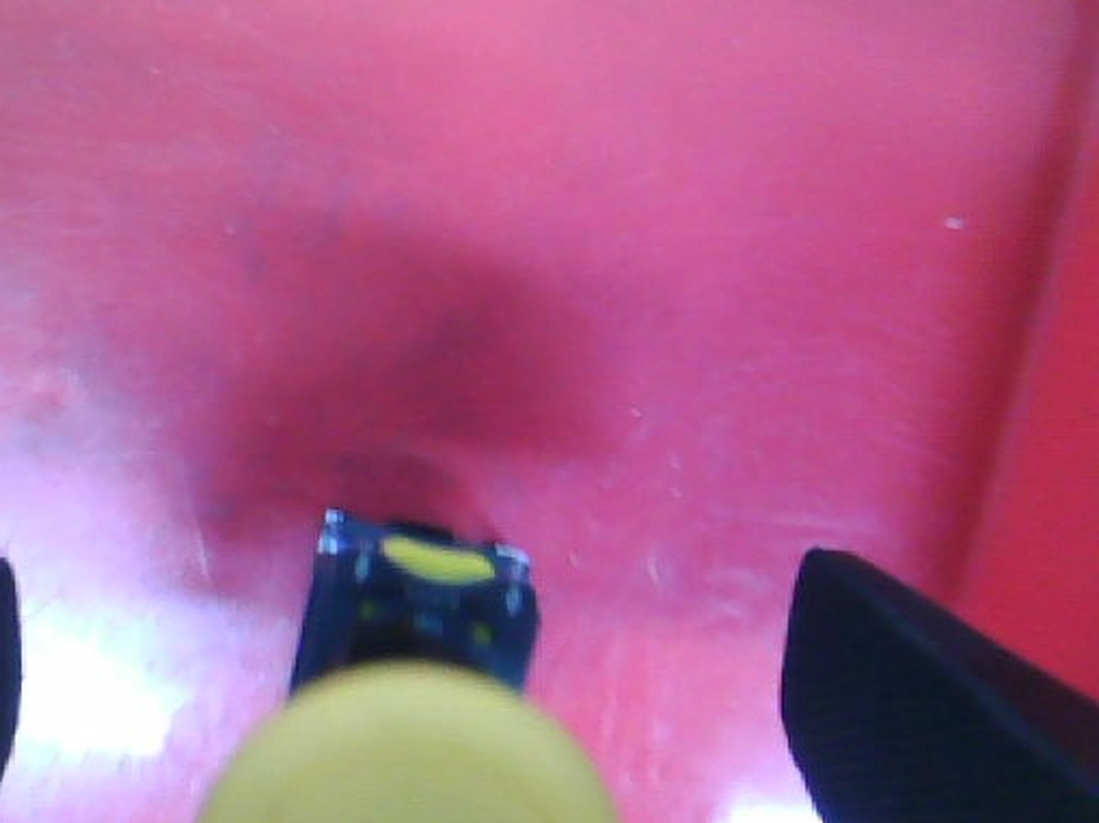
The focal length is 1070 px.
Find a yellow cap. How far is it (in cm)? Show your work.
Pixel: (411, 791)
Endpoints: (214, 791), (605, 791)
Apparent size = 605 − 214 = 391 px
True size ≈ 3.5 cm
Depth = focal length × true size / apparent size = 1070 × 3.5 / 391 = 9.6 cm
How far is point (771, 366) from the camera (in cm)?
16.8
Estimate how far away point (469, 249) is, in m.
0.165
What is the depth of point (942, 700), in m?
0.093
